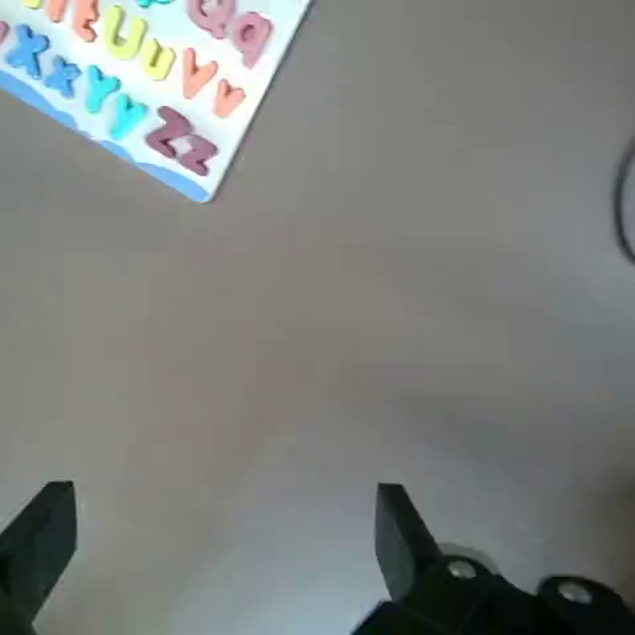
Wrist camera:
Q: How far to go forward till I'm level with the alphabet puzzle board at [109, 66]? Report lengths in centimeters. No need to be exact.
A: 26
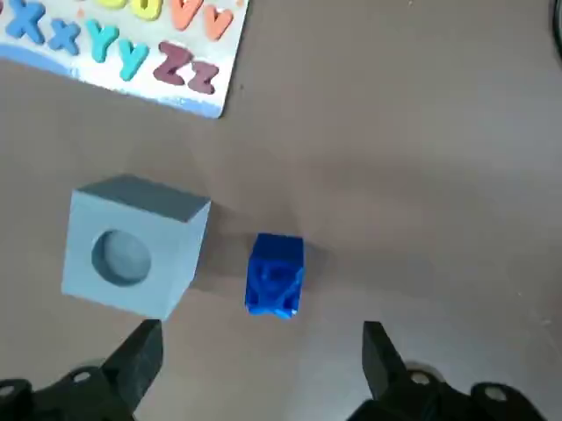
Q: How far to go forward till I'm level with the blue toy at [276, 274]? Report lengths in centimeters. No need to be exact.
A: 12
